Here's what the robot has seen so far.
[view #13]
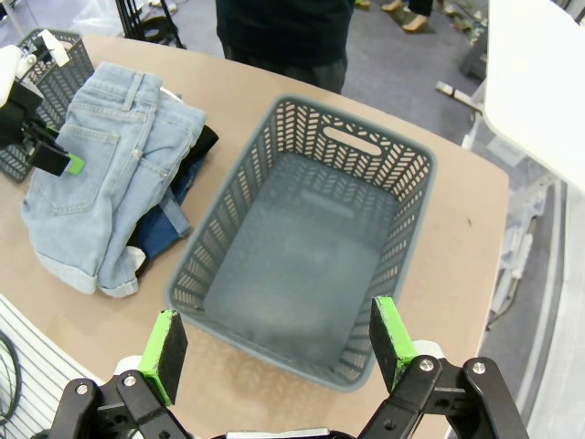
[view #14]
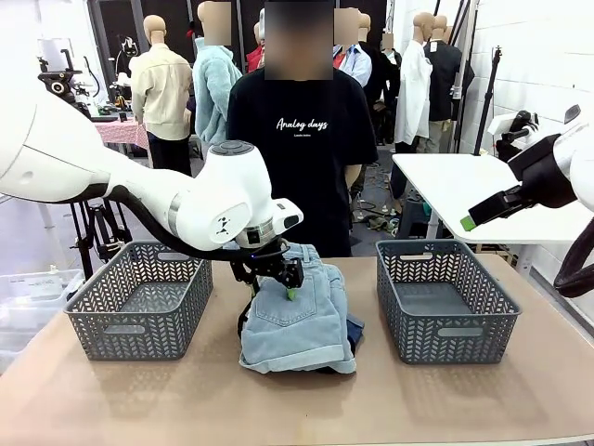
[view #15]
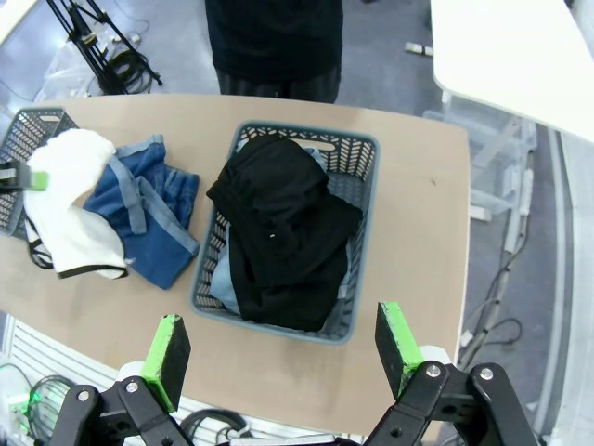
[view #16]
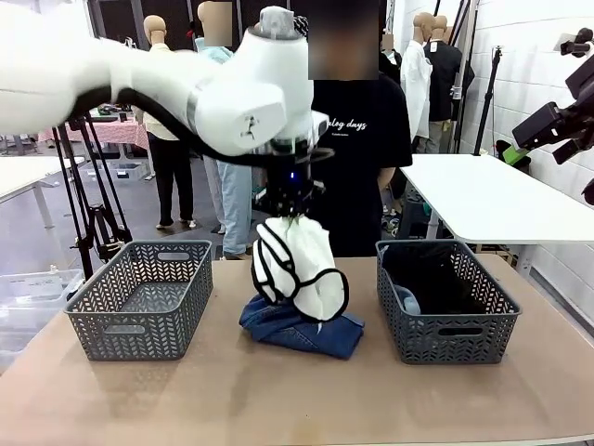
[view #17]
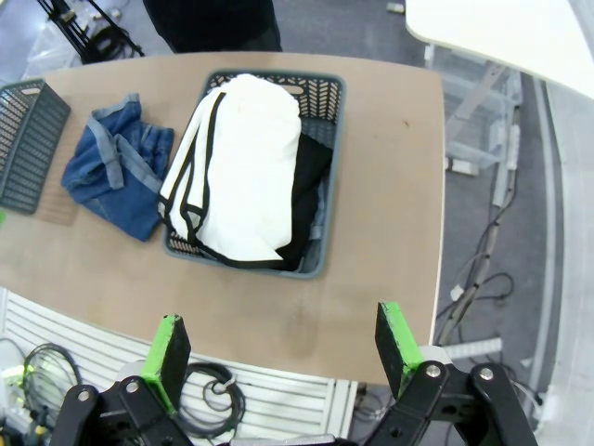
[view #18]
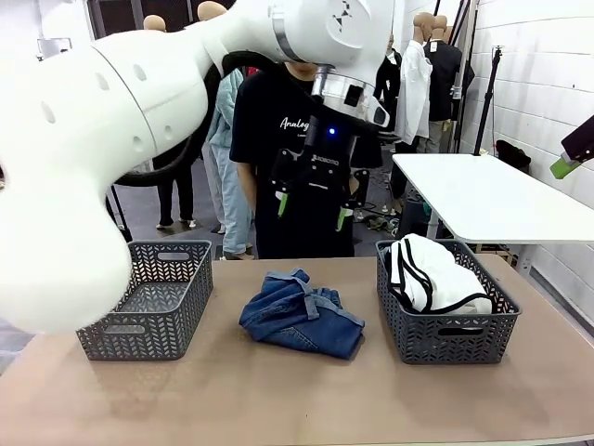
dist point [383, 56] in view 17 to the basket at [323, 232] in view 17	1587 millimeters.
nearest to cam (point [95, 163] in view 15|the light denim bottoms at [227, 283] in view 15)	Point [95, 163] in view 15.
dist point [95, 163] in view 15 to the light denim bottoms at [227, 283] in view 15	246 millimeters.
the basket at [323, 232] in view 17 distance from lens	426 millimeters.
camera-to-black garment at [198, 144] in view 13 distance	462 millimeters.
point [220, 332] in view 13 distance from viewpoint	320 millimeters.
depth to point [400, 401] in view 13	79 millimeters.
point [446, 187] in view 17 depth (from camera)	1480 millimeters.
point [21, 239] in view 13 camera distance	450 millimeters.
